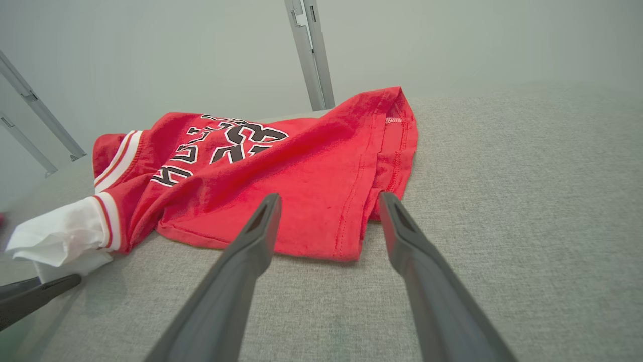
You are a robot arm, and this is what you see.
From where the picture was taken, the point at (290, 241) is about 7.5 inches away.
In the real scene, the point at (596, 235) and the point at (240, 197) are separated by 11.0 inches, point to point.
The point at (368, 143) is at a depth of 10.7 inches.
Along the camera's viewing axis, the point at (596, 235) is 6.2 inches out.
Seen from the camera, the point at (240, 197) lies at a depth of 9.7 inches.
Looking through the camera, the point at (387, 137) is about 10.9 inches away.
